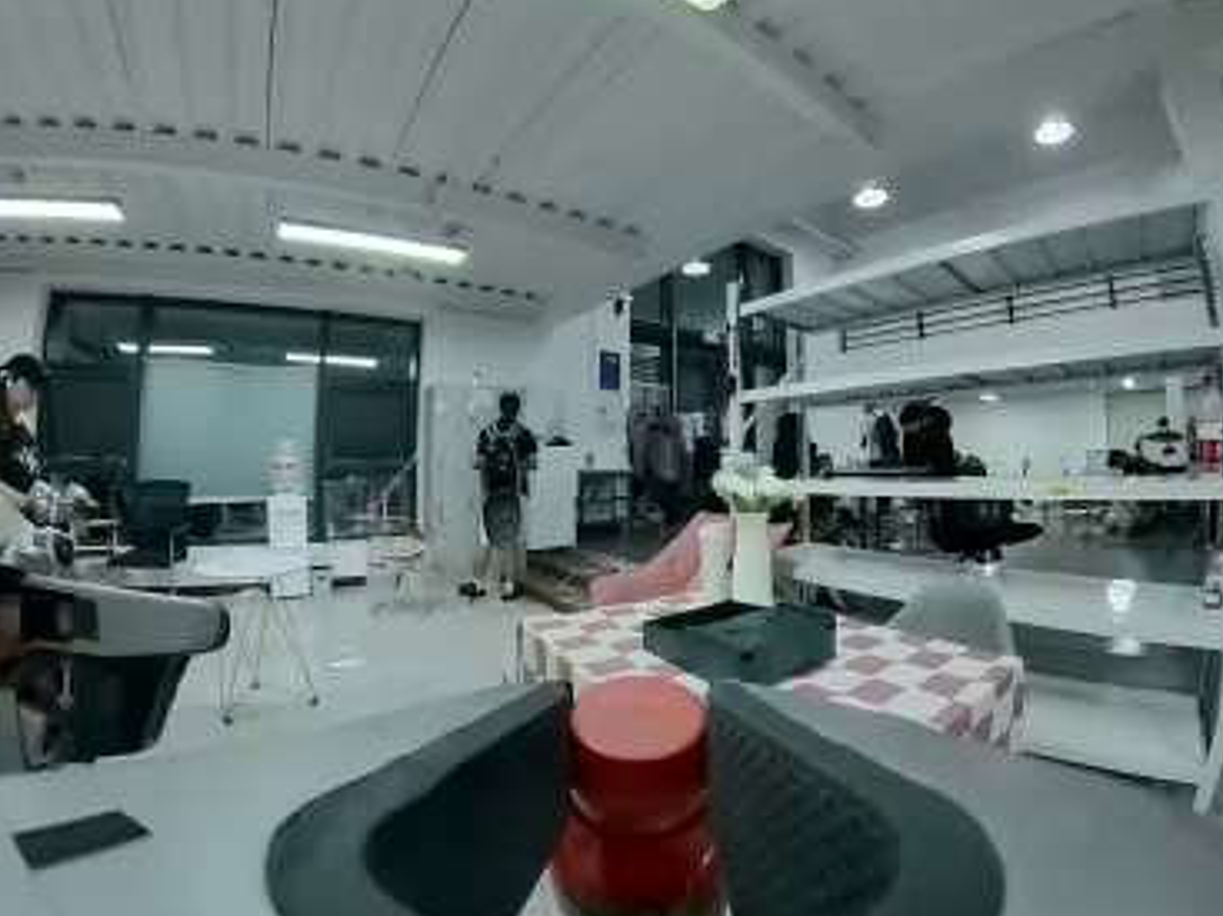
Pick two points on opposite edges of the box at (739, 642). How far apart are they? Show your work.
True size ≈ 33.9 cm
Opposite edges: (644, 642), (834, 642)
Size in pixels = 834 - 644 = 190 px
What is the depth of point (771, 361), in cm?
813.5
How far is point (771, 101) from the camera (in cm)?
223.3
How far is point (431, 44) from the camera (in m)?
1.76
